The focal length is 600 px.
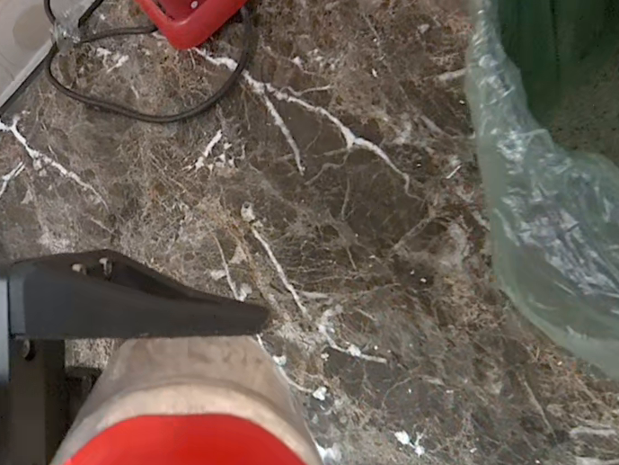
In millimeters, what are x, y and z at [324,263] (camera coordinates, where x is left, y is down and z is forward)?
(-8, 22, 493)

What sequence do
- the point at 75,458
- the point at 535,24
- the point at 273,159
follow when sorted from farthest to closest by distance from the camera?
1. the point at 273,159
2. the point at 535,24
3. the point at 75,458

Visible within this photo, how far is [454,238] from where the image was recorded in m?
0.47

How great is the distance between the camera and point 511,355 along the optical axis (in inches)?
17.57

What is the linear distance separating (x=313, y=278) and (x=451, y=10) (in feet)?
0.75

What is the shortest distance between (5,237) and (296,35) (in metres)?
0.35

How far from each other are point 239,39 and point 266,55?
34 millimetres

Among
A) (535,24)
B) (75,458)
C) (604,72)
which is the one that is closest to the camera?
(75,458)

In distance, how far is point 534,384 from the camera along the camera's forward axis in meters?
0.44

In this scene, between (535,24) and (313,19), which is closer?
(535,24)

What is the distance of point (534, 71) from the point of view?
1.193ft

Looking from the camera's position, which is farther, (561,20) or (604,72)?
(604,72)

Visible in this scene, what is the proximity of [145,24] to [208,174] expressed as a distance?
7.08 inches

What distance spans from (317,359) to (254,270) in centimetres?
8.5

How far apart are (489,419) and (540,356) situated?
0.169 ft

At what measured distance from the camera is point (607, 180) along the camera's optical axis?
0.21m

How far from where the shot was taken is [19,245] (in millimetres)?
575

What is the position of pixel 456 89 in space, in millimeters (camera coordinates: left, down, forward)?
(-108, -104, 498)

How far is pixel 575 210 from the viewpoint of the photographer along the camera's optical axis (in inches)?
8.62

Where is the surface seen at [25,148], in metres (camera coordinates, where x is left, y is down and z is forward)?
(0.307, -0.084, 0.602)

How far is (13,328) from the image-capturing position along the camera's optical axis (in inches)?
6.71

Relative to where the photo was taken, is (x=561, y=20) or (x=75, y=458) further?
(x=561, y=20)

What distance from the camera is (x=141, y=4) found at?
0.57 m
